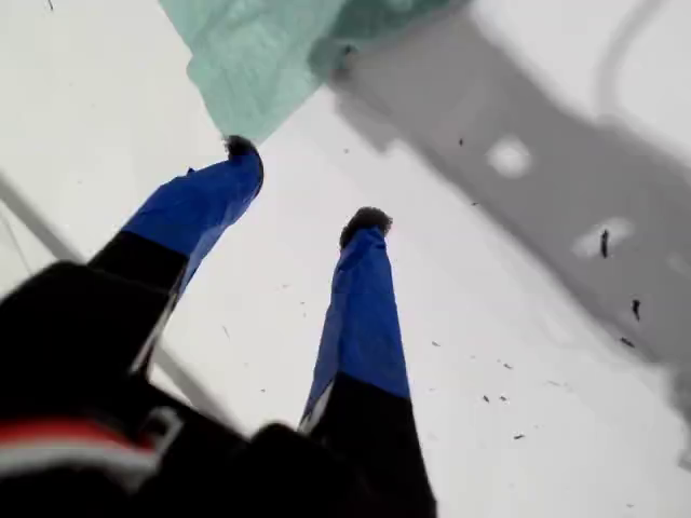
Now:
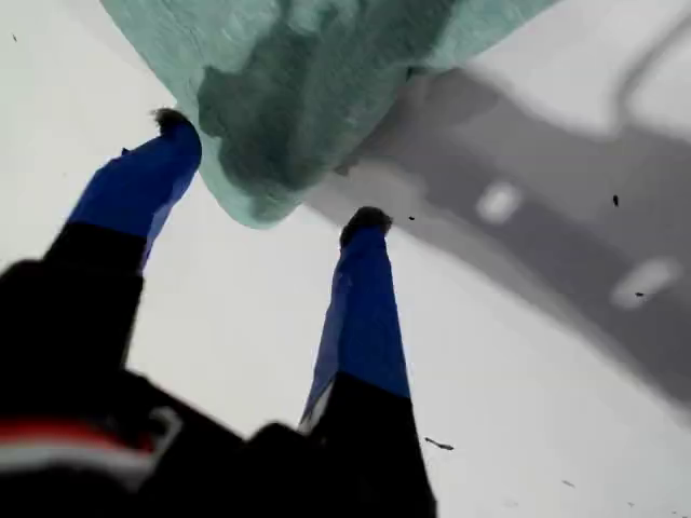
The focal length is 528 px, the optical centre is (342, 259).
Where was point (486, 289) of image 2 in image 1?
[425, 173]
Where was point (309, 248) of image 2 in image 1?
[308, 143]
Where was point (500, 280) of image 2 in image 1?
[434, 166]
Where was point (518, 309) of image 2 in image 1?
[444, 187]
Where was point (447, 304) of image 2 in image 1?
[399, 186]
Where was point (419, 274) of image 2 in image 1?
[383, 163]
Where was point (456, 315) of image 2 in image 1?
[404, 194]
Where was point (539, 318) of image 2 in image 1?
[456, 194]
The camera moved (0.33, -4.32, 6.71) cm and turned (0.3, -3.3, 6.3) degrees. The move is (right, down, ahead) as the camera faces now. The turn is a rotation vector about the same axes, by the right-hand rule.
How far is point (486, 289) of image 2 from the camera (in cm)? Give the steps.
Match in image 1: (425, 173)
Lens distortion: small
Without the rotation = (425, 173) rotated by (-0.3, 3.3, -6.3) degrees = (446, 165)
Parallax in y = 165 − 289 = -124 px
Pixels from centre = 165 − 259 = -94 px
Depth = (focal length × move down − pixels from centre × move ahead) ÷ parallax = (528 × (-4.32) − (-94) × 6.71) ÷ (-124) = (-2280.96 − (-630.74)) ÷ (-124) = -1650.22 ÷ (-124) = 13.3 cm
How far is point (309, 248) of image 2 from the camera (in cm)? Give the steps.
Match in image 1: (308, 143)
Lens distortion: small
Without the rotation = (308, 143) rotated by (-0.3, 3.3, -6.3) degrees = (326, 149)
Parallax in y = 149 − 248 = -99 px
Pixels from centre = 149 − 259 = -110 px
Depth = (focal length × move down − pixels from centre × move ahead) ÷ parallax = (528 × (-4.32) − (-110) × 6.71) ÷ (-99) = (-2280.96 − (-738.1)) ÷ (-99) = -1542.86 ÷ (-99) = 15.6 cm
